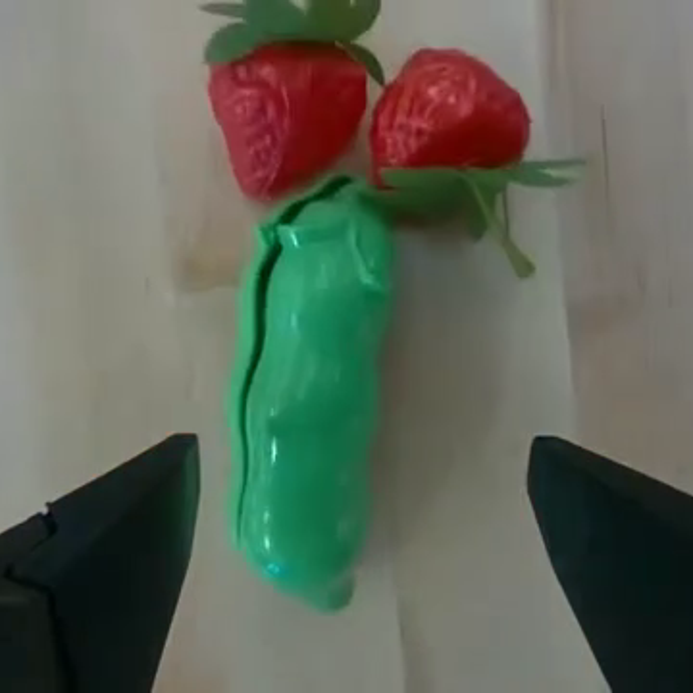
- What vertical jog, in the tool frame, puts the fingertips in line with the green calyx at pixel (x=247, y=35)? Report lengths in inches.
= up 2.8
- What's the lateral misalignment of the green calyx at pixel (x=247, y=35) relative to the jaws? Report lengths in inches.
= left 0.9
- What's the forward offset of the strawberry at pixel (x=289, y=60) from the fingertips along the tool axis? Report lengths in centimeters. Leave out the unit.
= 3.2
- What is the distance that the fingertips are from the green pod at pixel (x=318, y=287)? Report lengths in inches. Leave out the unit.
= 1.4
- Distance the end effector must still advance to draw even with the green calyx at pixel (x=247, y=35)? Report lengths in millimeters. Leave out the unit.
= 33
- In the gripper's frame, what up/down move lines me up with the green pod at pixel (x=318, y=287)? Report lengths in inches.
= up 1.0
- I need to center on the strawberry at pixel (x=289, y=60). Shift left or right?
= left
